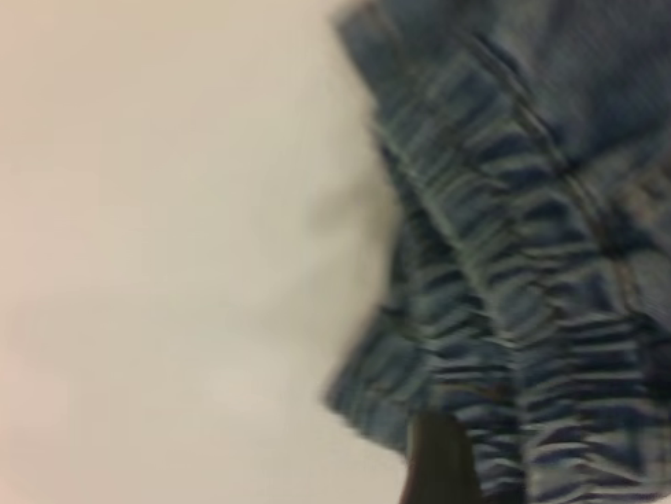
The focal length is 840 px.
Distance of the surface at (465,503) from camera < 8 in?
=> Yes.
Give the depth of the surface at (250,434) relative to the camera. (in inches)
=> The surface at (250,434) sits about 16.2 in away.
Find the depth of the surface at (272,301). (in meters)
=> 0.397 m, roughly.
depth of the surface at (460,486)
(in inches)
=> Close to 4.0 in.
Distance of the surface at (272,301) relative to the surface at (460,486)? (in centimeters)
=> 29.8 cm or so.
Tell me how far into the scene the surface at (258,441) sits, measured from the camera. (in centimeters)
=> 41.2 cm.
